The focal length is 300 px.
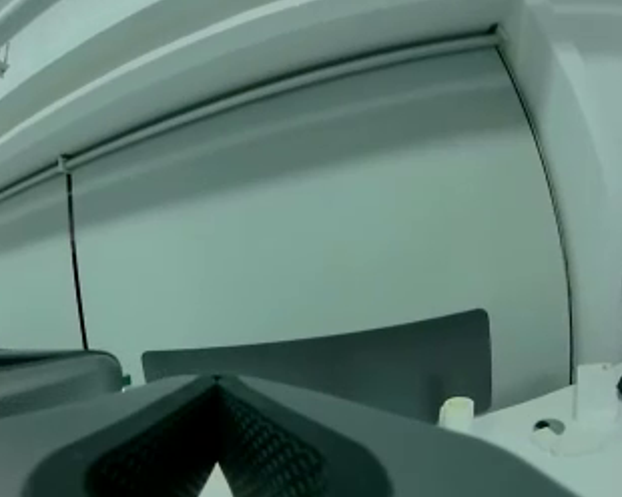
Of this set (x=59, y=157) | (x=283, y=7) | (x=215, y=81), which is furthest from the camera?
(x=59, y=157)

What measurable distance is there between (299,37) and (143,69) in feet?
1.685

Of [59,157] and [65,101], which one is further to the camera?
[59,157]

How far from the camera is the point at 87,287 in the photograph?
990 millimetres

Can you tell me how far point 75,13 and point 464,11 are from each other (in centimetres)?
136.2

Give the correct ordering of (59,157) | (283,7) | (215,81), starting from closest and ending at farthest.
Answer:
(283,7) < (215,81) < (59,157)

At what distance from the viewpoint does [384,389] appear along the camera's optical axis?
25.41 inches

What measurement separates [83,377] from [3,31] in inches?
45.47

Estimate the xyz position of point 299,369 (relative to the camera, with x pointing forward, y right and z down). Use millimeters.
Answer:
(651, -17, 266)

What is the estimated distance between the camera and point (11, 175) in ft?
3.149

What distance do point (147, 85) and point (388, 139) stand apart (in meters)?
0.781

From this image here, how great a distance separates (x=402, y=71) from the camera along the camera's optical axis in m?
0.936

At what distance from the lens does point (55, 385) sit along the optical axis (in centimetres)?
7.0

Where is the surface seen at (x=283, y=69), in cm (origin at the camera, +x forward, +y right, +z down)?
(92.2, -6.6, -59.8)

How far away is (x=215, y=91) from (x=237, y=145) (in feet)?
0.711

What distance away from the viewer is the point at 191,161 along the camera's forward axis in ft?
3.202

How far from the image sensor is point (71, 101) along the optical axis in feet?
2.642

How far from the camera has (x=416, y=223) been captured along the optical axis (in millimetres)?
918

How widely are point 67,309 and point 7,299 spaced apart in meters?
0.481

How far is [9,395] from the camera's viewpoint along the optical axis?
0.183 ft

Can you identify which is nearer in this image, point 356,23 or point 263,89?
point 356,23

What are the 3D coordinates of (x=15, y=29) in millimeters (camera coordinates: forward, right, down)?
(493, -848, -684)

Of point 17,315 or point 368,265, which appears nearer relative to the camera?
point 368,265
